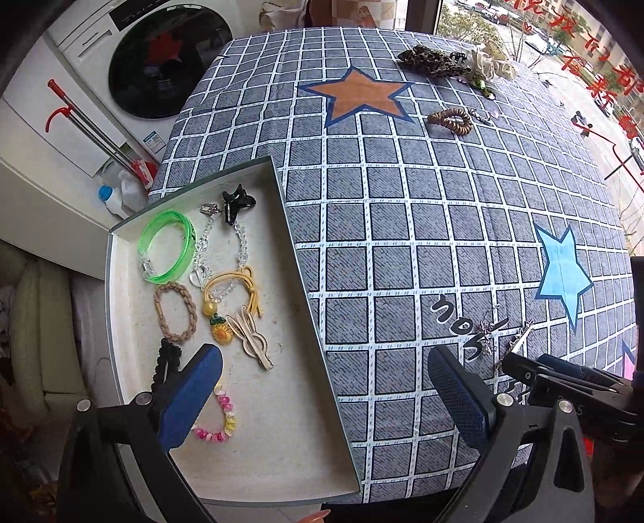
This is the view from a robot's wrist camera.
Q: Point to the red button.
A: I don't see any red button in this image.
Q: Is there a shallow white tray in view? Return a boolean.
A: true
